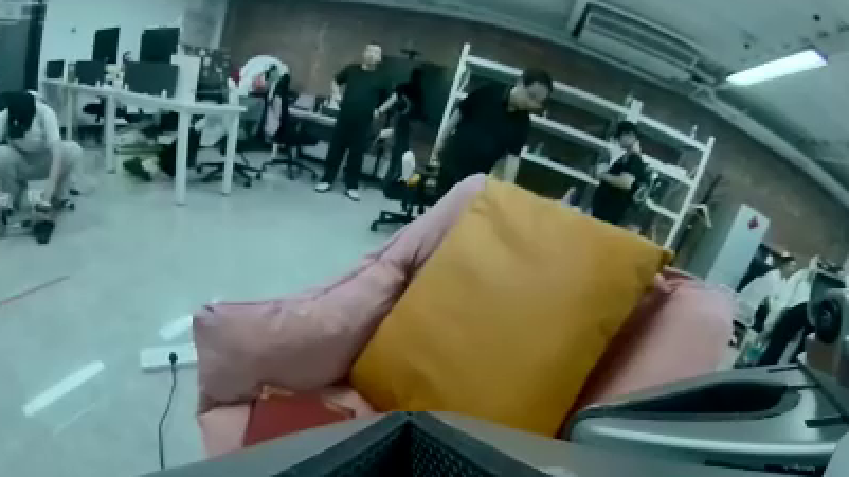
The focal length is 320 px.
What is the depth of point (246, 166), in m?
2.938
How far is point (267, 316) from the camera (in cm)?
48.2
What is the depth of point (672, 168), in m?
2.804
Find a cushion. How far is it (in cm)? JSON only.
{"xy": [498, 331], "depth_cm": 46.5}
